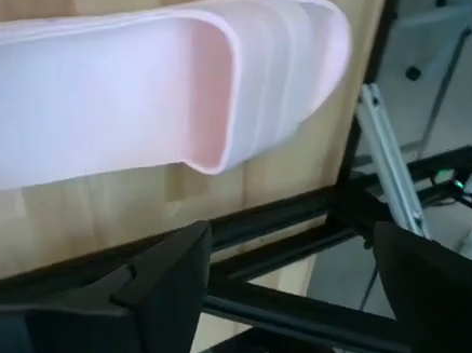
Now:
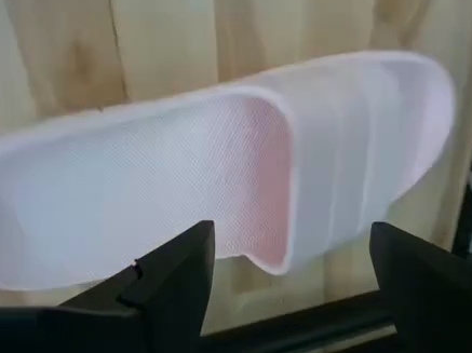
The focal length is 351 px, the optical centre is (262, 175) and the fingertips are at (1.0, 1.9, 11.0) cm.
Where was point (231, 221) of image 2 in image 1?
[173, 130]
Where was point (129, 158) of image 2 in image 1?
[81, 66]
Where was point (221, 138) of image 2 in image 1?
[169, 55]
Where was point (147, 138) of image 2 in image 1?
[100, 50]
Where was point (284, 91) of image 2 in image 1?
[227, 18]
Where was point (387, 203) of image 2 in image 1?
[297, 121]
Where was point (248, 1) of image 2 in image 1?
out of view
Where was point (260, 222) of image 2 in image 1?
[199, 131]
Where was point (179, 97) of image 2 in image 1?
[130, 15]
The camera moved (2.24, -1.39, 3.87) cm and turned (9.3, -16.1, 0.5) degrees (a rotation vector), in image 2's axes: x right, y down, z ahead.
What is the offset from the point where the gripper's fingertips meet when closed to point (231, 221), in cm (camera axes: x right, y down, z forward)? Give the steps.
Match in image 1: (173, 130)
Lens distortion: small
With the camera's turn undone = (173, 130) rotated by (-9.3, 16.1, -0.5) degrees = (274, 188)
Parallax in x = 274 - 231 = 43 px
Pixels from centre = 274 - 262 = 12 px
Depth = (focal length · move right - pixels from centre · move ahead) / parallax = (351 · 2.24 - 12 · 3.87) / 43 = (786.24 - 46.44) / 43 = 739.8 / 43 = 17.2 cm
Right of the camera = (x - centre x) · depth / focal length = (231 - 262) · 17.2 / 351 = -1.5 cm
Down from the camera = (y - centre y) · depth / focal length = (221 - 175) · 17.2 / 351 = 2.3 cm
Offset = (right, down, depth) - fingertips = (-1.5, 2.3, 17.2) - (1.0, 1.9, 11.0) = (-2.5, 0.4, 6.2) cm
Would the fingertips close on that exact spot? no
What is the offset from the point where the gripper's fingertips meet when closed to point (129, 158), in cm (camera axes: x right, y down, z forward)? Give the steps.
Match in image 1: (81, 66)
Lens distortion: small
With the camera's turn undone = (81, 66) rotated by (-9.3, 16.1, -0.5) degrees = (196, 134)
Parallax in x = 196 - 129 = 67 px
Pixels from centre = 196 - 262 = -66 px
Depth = (focal length · move right - pixels from centre · move ahead) / parallax = (351 · 2.24 - (-66) · 3.87) / 67 = (786.24 - (-255.42)) / 67 = 1041.66 / 67 = 15.5 cm
Right of the camera = (x - centre x) · depth / focal length = (129 - 262) · 15.5 / 351 = -5.9 cm
Down from the camera = (y - centre y) · depth / focal length = (158 - 175) · 15.5 / 351 = -0.8 cm
Offset = (right, down, depth) - fingertips = (-5.9, -0.8, 15.5) - (1.0, 1.9, 11.0) = (-6.9, -2.7, 4.5) cm
Would the fingertips close on that exact spot? no
